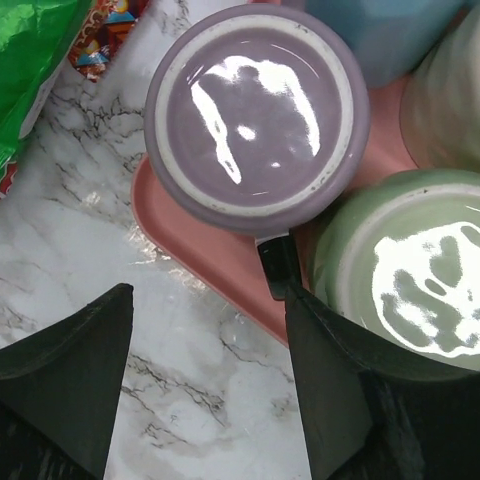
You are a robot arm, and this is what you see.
> Counting the purple mug at <257, 105> and the green mug at <426, 259>, how many lie further right in the image than the green mug at <426, 259>: one or none?
none
> If the purple mug at <257, 105> stays put and the green mug at <426, 259> is nudged so they touch, which way is the green mug at <426, 259> nudged, left or right, as the camera sees it?
left
